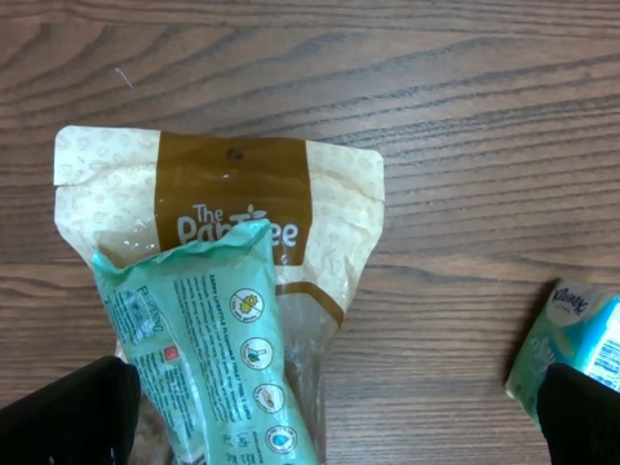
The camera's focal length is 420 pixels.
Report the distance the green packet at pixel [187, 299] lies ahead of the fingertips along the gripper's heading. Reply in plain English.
Moving straight along its axis, the tool tip reaches the level of the green packet at pixel [187, 299] after 6.1 centimeters.

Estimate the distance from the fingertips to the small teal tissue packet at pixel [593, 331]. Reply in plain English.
The small teal tissue packet at pixel [593, 331] is located 15.8 centimeters from the end effector's fingertips.

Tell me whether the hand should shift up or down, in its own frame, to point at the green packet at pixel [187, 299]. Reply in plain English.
For pointing at the green packet at pixel [187, 299], the required vertical shift in the end effector's frame is down.

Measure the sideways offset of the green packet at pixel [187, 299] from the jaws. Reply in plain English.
The left/right gap between the gripper fingers and the green packet at pixel [187, 299] measures 5.5 centimeters left.

